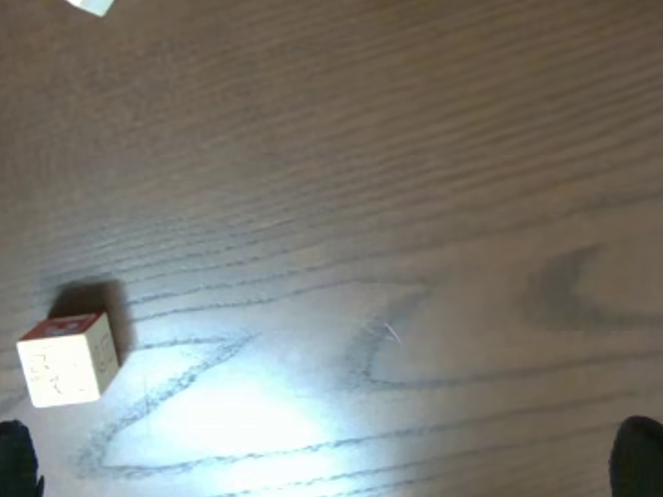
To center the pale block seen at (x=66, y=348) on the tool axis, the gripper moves 4.1 inches to the left and 2.7 inches down.
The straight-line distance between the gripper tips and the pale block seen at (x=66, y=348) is 7.1 inches.
